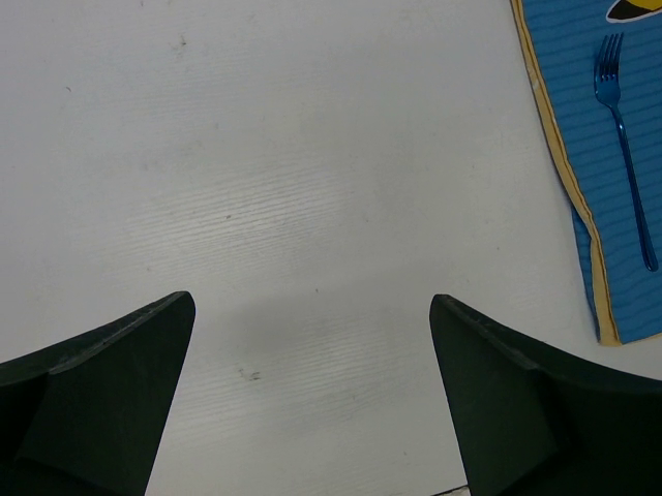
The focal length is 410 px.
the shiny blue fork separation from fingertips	38cm
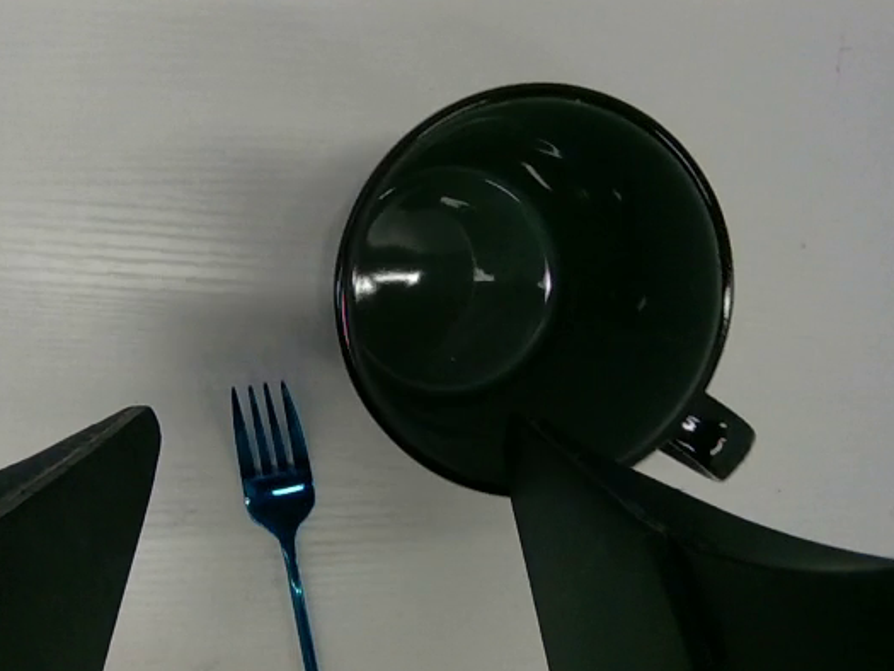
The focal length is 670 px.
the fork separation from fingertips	8cm
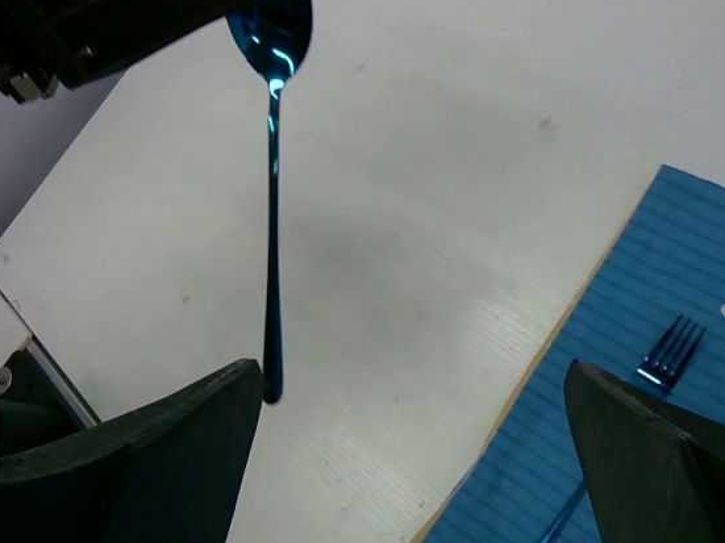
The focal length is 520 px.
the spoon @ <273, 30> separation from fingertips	16cm
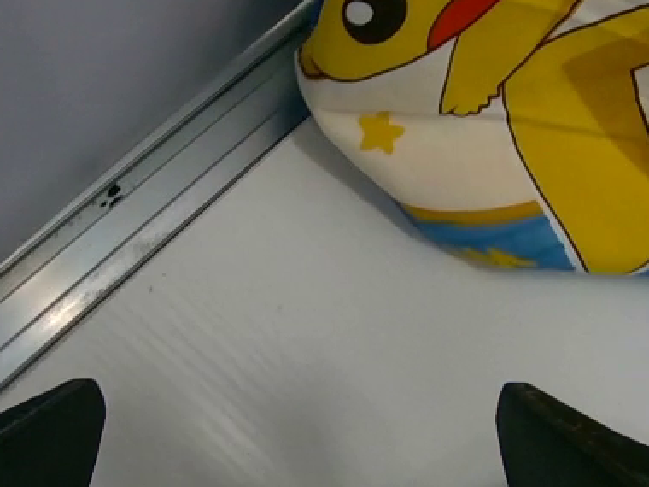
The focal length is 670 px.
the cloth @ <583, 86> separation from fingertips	16cm
